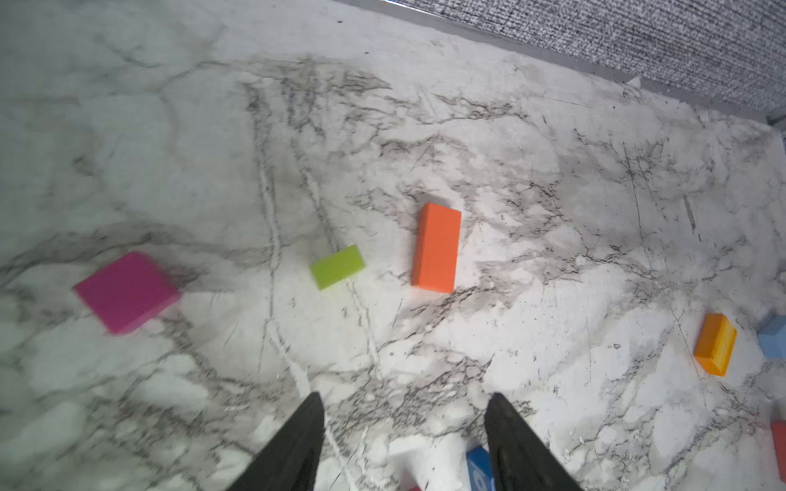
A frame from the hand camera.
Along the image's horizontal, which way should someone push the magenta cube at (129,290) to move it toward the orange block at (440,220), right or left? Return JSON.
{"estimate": "right"}
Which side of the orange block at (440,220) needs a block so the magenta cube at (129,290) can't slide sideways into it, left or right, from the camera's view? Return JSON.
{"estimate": "left"}
